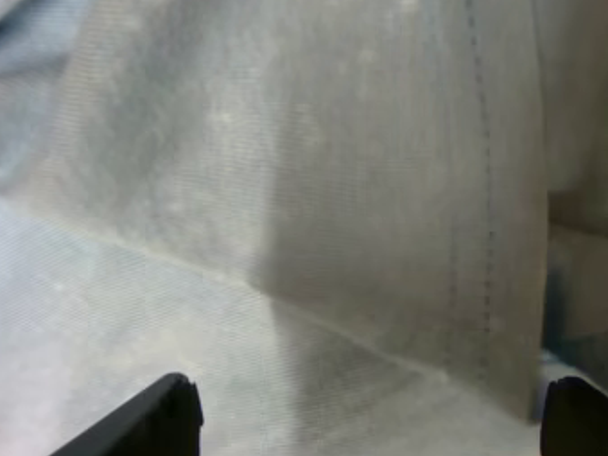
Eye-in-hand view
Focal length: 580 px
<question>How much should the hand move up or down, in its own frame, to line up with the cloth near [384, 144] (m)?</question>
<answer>0.04 up</answer>
